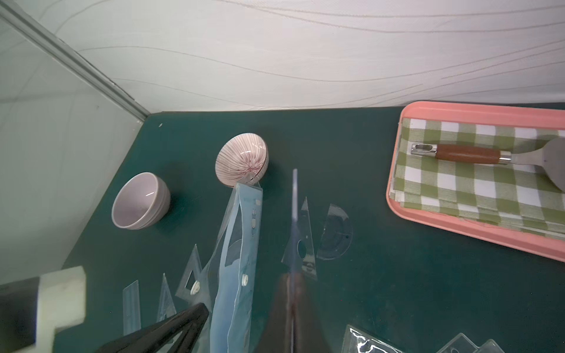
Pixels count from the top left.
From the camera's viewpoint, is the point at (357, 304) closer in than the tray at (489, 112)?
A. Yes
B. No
A

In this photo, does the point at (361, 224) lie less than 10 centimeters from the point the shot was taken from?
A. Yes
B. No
B

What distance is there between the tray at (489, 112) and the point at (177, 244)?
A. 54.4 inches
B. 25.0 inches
B

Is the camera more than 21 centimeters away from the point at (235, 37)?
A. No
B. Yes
B

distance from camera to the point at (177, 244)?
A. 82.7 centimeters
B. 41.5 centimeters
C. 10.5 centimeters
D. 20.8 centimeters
B

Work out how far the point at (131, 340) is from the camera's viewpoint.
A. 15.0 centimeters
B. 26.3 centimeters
A

